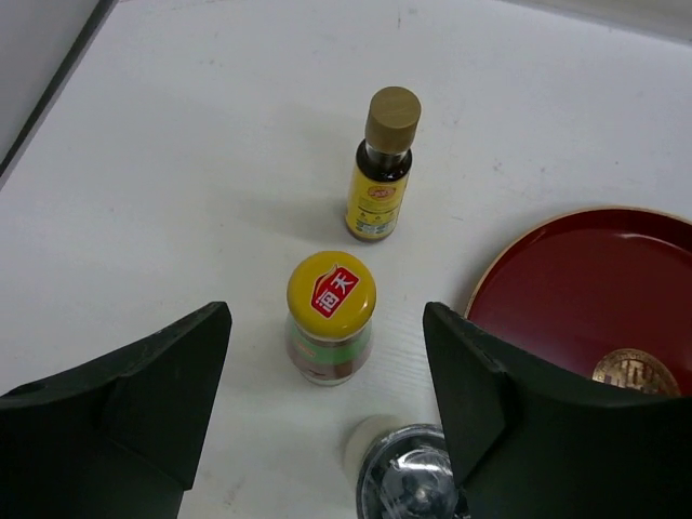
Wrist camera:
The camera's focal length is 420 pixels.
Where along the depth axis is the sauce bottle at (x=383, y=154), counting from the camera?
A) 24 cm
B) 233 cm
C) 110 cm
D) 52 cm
A)
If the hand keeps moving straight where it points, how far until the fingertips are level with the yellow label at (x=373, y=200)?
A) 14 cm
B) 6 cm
A)
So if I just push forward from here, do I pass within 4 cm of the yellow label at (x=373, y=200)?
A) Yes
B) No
B)
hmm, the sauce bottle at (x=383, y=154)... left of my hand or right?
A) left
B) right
B)
